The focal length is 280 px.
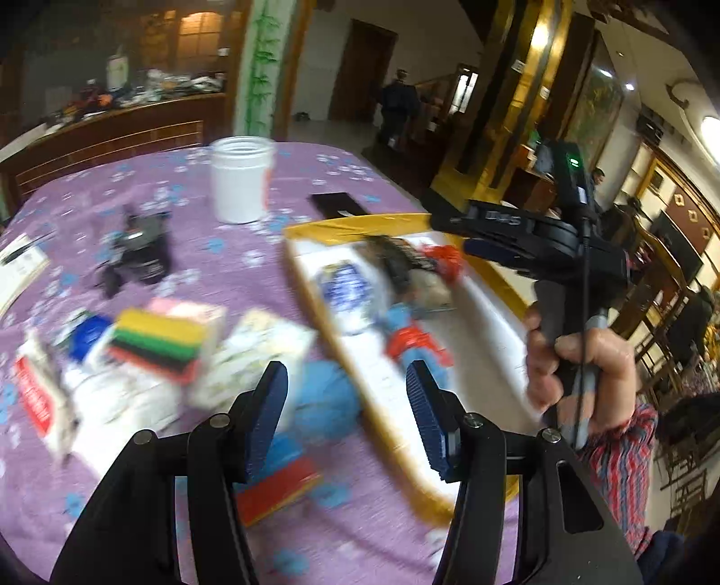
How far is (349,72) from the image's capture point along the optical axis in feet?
11.685

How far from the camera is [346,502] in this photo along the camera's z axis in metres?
0.155

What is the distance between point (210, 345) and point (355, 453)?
0.137 m

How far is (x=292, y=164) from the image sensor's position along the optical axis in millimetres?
538

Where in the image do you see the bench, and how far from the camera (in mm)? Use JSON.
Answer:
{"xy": [314, 189], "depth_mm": 470}

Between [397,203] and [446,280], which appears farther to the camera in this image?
[397,203]

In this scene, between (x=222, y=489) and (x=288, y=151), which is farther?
(x=288, y=151)

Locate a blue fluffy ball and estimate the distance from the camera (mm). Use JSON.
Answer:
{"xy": [324, 405], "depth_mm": 173}

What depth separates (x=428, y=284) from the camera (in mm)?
269

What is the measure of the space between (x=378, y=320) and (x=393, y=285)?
60mm

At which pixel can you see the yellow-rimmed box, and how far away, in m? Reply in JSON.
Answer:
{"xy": [324, 231], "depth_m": 0.311}

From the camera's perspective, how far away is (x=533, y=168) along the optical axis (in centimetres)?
184.2

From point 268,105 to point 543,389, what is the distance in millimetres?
1432

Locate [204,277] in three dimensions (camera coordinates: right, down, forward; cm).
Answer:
(-15.0, -1.9, 26.8)

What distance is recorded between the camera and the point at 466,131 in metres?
1.721

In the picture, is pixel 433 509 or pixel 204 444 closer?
pixel 204 444

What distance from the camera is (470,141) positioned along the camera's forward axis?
1730mm

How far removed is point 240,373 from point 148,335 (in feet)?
0.262

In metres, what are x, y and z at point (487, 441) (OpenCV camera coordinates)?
(0.041, 0.042, 0.065)

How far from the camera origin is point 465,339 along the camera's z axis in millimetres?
279
